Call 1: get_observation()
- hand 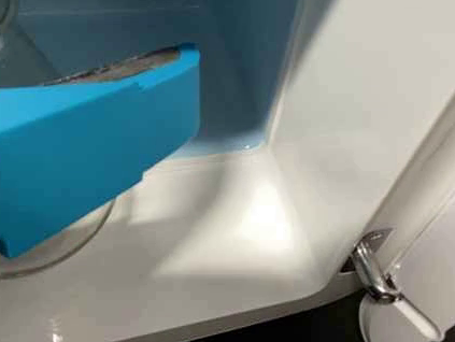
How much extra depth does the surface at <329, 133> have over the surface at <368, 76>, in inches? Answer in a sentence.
Taking the surface at <368, 76> as the reference, the surface at <329, 133> is farther away by 1.4 in.
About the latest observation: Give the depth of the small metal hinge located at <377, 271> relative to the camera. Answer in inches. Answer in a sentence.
The small metal hinge located at <377, 271> has a depth from the camera of 7.4 in.
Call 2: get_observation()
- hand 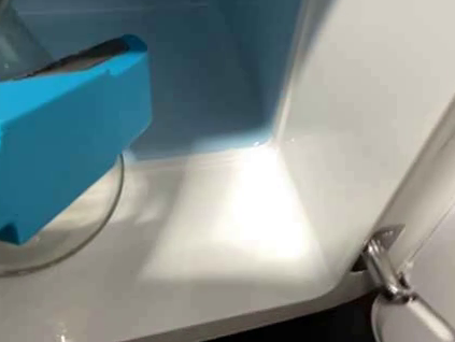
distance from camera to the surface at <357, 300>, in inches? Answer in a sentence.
Looking through the camera, the surface at <357, 300> is about 9.0 in away.
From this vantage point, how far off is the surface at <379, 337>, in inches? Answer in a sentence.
From where the picture was taken, the surface at <379, 337> is about 8.3 in away.
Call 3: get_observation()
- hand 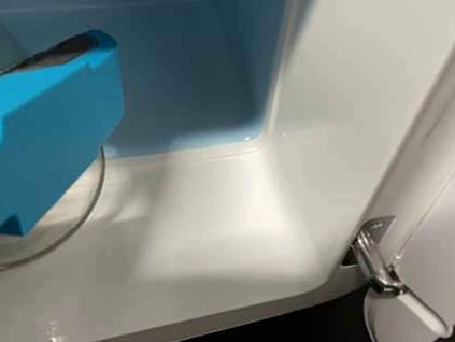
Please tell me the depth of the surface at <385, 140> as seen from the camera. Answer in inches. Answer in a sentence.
By my estimate, the surface at <385, 140> is 5.4 in from the camera.
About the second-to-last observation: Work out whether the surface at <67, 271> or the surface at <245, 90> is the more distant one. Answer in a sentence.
Of the two, the surface at <67, 271> and the surface at <245, 90>, the farther is the surface at <245, 90>.
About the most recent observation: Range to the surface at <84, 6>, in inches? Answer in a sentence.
From where the picture was taken, the surface at <84, 6> is about 12.3 in away.
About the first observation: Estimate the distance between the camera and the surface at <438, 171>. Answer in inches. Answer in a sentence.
The photo places the surface at <438, 171> at a depth of 5.7 in.
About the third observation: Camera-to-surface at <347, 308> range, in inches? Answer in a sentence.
Looking through the camera, the surface at <347, 308> is about 8.9 in away.
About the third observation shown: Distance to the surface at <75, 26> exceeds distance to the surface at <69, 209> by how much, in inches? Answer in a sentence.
The difference in camera distance, the surface at <75, 26> minus the surface at <69, 209>, is 3.2 in.
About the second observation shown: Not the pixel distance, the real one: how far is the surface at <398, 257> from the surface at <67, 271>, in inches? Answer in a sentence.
The surface at <398, 257> and the surface at <67, 271> sit about 5.3 in from each other.
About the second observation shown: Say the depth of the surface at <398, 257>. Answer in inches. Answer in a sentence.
The range from the camera to the surface at <398, 257> is 6.9 in.
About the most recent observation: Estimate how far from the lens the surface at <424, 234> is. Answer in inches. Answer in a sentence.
Relative to the camera, the surface at <424, 234> sits at a depth of 6.0 in.
